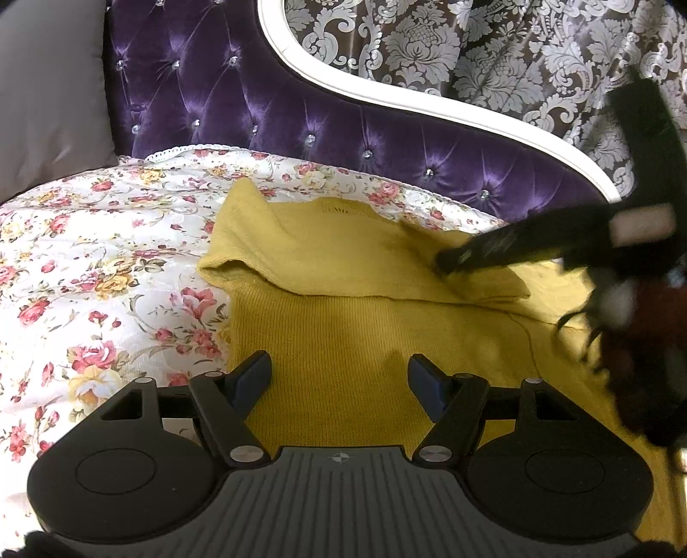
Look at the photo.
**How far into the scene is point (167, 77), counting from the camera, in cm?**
About 37.6 cm

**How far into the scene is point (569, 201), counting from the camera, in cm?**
About 43.4 cm

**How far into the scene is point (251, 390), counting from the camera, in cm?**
About 11.6 cm

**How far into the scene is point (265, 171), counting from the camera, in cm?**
About 39.3 cm

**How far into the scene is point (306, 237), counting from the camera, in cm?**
About 24.9 cm

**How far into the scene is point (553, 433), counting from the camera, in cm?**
About 5.8 cm

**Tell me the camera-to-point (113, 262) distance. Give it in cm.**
About 17.9 cm

